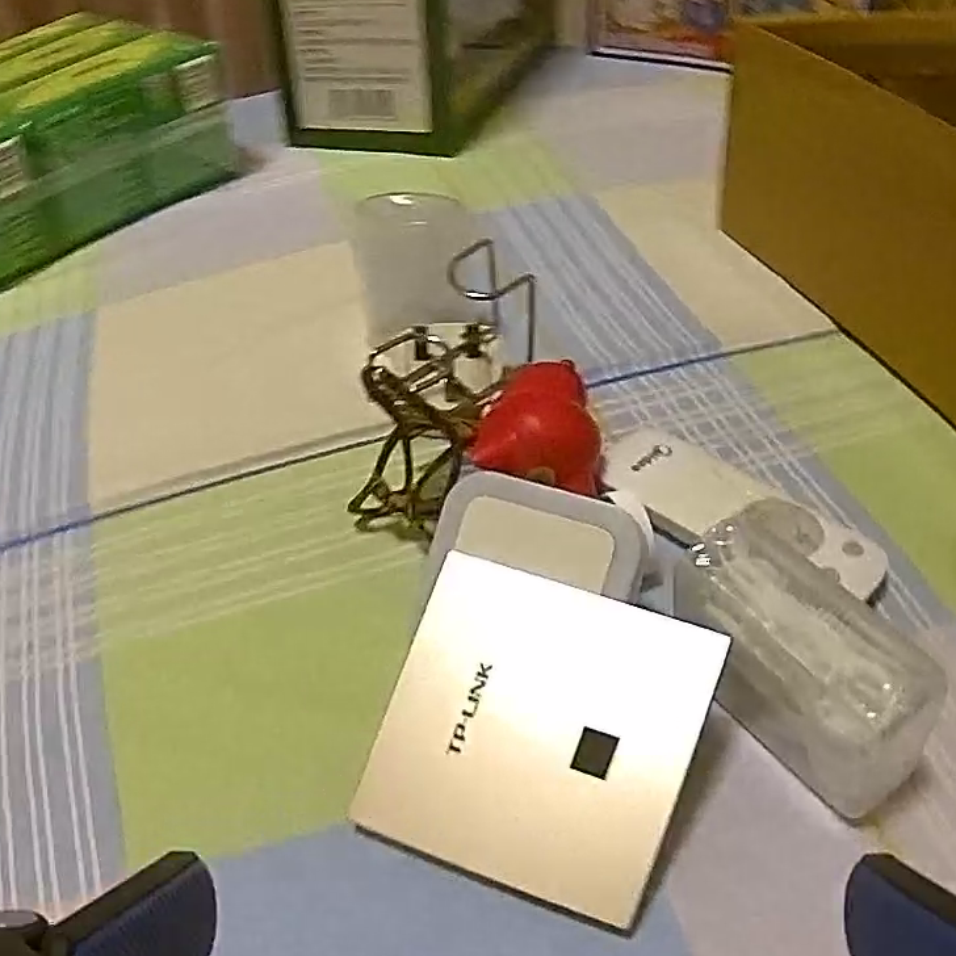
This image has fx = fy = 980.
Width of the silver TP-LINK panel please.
About 89 mm.

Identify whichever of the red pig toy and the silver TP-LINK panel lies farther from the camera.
The red pig toy.

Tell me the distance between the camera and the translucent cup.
About 406 mm.

